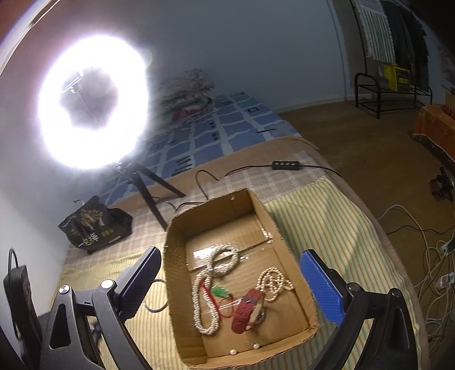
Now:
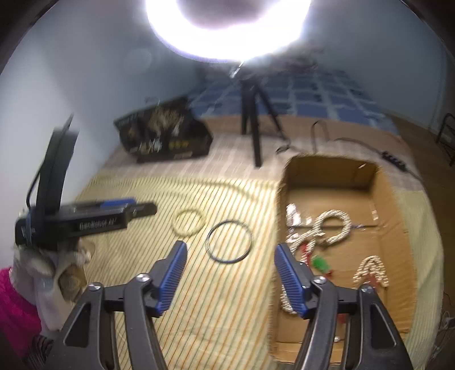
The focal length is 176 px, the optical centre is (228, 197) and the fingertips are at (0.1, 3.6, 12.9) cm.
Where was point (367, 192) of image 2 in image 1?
[254, 213]
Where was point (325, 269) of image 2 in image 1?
[225, 294]
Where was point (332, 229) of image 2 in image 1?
[225, 260]
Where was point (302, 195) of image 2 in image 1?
[196, 242]
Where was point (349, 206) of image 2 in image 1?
[238, 233]
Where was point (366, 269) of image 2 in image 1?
[264, 282]
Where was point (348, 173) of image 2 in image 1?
[227, 208]
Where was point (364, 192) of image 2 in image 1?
[252, 214]
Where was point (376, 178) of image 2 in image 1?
[252, 199]
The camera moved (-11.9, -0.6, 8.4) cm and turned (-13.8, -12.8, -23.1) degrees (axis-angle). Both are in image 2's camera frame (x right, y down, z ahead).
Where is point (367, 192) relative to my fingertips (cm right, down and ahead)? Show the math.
Same point in image 1: (254, 213)
Lens distortion: too large to triangulate
Depth ≈ 23.2 cm
Right of the camera ≈ 23.9 cm
Down from the camera ≈ -0.9 cm
From the fingertips = (right, down, depth) - fingertips = (23.9, -0.9, 23.2) - (0.1, 3.6, 12.9) = (23.8, -4.5, 10.3) cm
Between the fingers? no
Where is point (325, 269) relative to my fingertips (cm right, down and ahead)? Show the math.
Same point in image 1: (225, 294)
Lens distortion: too large to triangulate
Depth ≈ 18.6 cm
Right of the camera ≈ 12.4 cm
Down from the camera ≈ 9.1 cm
From the fingertips = (right, down, depth) - fingertips = (12.4, 9.1, 18.6) - (0.1, 3.6, 12.9) = (12.3, 5.5, 5.7) cm
Between the fingers? no
